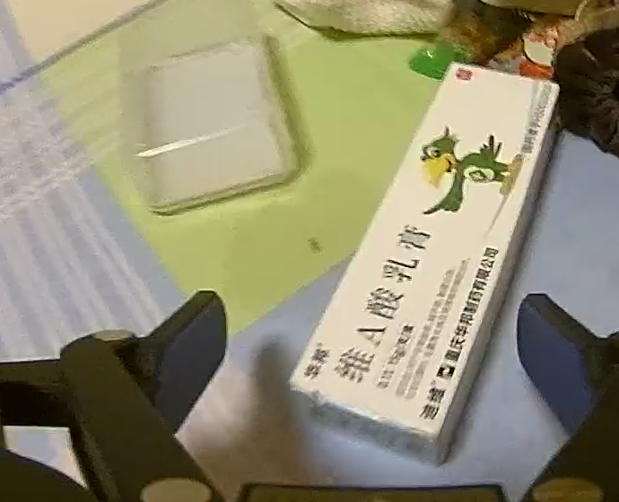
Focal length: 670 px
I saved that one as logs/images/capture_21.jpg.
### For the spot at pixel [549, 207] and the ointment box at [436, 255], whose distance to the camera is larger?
the spot at pixel [549, 207]

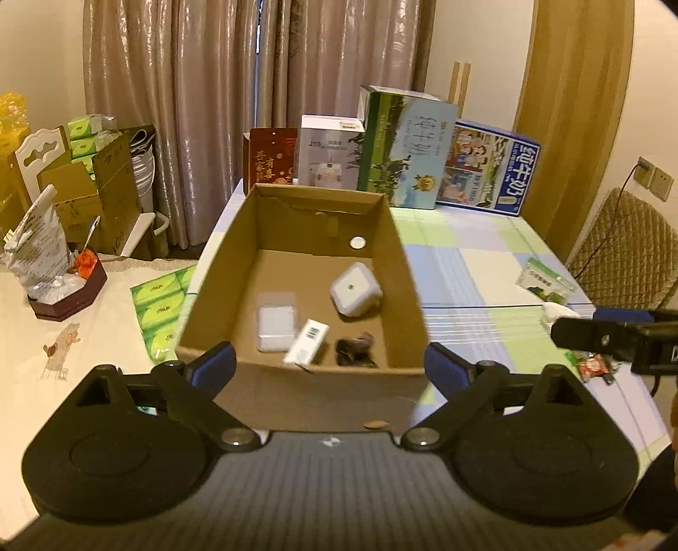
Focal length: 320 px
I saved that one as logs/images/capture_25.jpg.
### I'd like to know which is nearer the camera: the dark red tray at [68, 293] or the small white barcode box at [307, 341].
the small white barcode box

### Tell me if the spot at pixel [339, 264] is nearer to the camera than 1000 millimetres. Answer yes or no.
yes

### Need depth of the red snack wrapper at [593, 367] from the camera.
~368 millimetres

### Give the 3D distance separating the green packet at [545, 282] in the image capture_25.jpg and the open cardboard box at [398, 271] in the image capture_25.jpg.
~348 millimetres

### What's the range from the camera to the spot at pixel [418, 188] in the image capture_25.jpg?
~724 millimetres

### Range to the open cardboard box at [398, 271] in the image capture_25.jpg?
~382 millimetres

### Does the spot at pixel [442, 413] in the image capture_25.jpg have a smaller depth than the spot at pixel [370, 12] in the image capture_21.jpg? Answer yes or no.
yes

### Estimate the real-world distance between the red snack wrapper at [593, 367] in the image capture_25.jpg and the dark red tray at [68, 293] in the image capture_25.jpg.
~1251 millimetres

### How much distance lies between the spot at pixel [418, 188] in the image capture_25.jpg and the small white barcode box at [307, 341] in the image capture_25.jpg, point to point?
~513 millimetres

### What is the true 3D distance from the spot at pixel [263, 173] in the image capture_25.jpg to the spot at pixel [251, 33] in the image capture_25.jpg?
~1025 millimetres

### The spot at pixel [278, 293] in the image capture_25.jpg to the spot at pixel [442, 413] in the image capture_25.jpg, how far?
~422 millimetres

